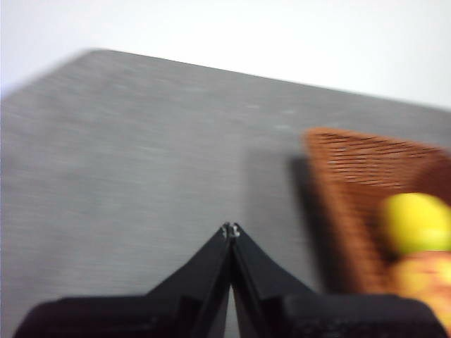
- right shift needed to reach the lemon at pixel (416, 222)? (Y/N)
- Y
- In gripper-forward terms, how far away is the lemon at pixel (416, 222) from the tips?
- 12.1cm
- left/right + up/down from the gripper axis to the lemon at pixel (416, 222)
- right: 15.4cm / down: 6.4cm
